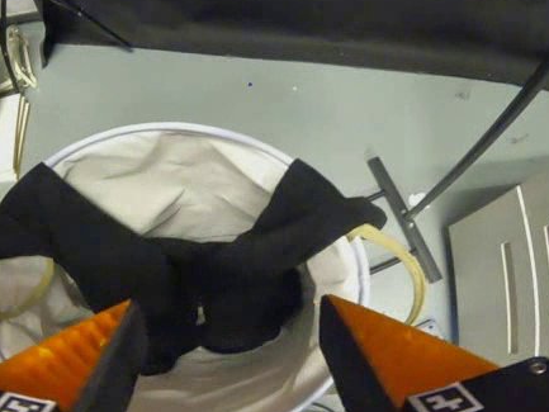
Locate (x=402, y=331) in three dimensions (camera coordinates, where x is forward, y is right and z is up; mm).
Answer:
(134, 46, -52)

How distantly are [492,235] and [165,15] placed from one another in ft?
3.141

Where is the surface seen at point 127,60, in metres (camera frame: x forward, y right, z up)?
(1.022, -0.417, 0.460)

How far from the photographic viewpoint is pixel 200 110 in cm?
101.4

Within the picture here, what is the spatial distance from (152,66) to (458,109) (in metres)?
0.876

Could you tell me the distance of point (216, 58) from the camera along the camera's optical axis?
1046 mm

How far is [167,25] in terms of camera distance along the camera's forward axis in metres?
0.952

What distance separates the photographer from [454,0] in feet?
2.495

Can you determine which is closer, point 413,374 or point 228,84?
point 413,374

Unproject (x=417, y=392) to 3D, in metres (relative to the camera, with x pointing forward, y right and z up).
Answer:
(0.092, 0.038, -0.058)

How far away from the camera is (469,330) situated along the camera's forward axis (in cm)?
72.1

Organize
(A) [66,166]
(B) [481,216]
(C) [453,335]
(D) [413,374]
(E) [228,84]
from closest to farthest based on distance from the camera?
1. (D) [413,374]
2. (A) [66,166]
3. (B) [481,216]
4. (C) [453,335]
5. (E) [228,84]

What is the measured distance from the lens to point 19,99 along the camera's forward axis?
0.911m

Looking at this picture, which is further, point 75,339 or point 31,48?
point 31,48

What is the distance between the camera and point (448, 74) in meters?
1.042

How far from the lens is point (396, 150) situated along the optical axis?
1009 mm

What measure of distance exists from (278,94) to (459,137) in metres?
0.518

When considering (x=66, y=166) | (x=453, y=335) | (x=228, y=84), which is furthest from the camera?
(x=228, y=84)

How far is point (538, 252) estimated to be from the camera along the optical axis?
0.496m

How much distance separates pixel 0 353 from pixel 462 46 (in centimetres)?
119.5

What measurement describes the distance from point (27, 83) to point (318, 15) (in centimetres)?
82.3

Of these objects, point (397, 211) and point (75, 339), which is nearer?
point (75, 339)

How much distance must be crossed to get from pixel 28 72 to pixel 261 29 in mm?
671
